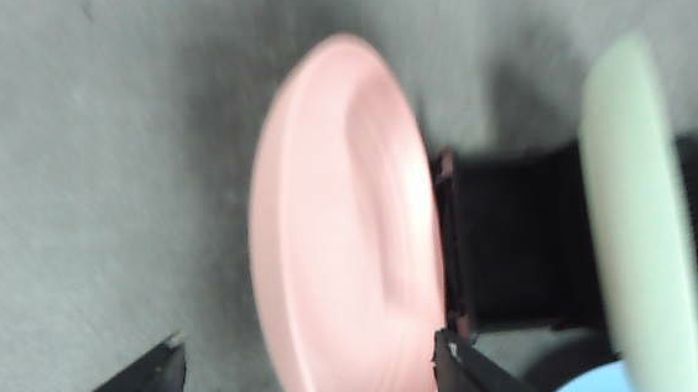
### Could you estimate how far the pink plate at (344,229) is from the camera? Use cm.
30.7 centimetres

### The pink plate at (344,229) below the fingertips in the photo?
no

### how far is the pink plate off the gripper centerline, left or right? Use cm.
1.7 centimetres to the right

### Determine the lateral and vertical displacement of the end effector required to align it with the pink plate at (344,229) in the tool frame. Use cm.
1.7 centimetres to the right, then 4.4 centimetres down

